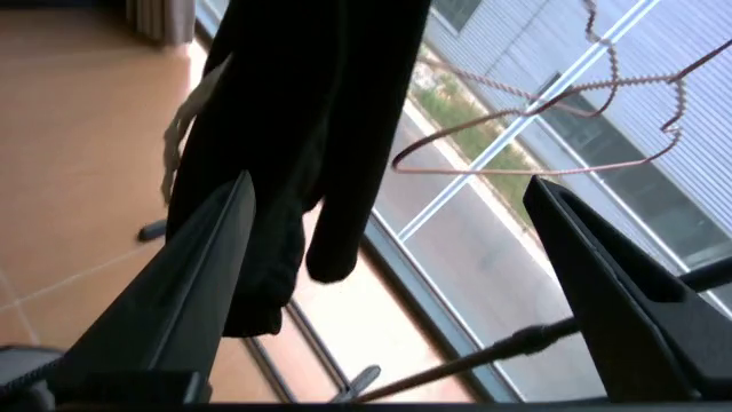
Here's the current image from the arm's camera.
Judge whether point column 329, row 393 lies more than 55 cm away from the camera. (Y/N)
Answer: Y
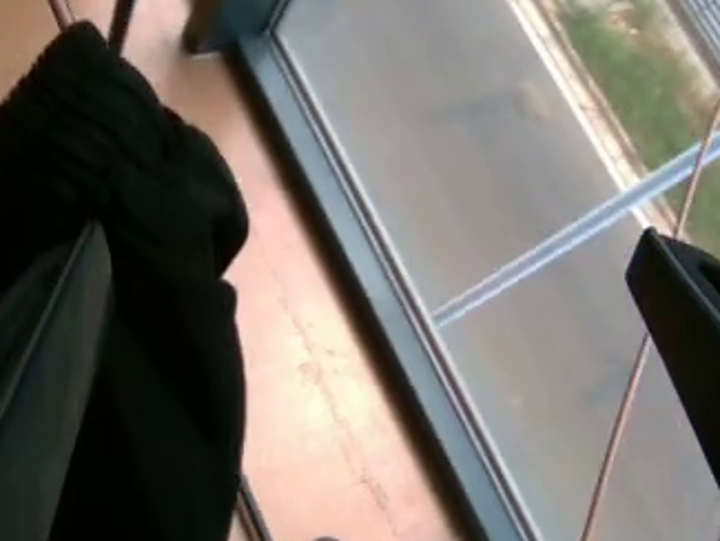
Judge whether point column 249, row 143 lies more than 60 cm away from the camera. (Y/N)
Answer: Y
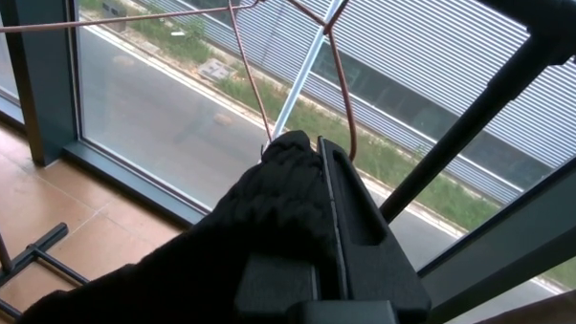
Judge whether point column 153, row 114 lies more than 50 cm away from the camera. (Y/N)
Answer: Y
